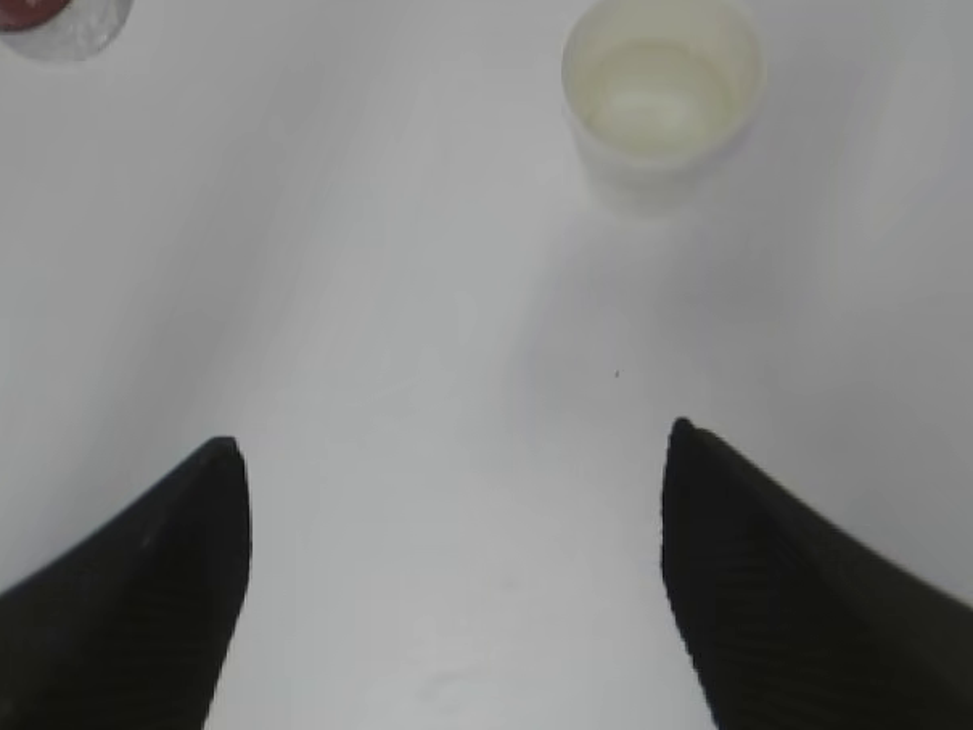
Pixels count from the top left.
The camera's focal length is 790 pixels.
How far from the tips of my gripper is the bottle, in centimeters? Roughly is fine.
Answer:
~38 cm
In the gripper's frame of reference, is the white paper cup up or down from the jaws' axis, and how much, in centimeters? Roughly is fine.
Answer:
3 cm up
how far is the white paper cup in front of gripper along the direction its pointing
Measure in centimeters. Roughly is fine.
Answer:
~24 cm
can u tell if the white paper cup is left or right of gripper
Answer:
Right
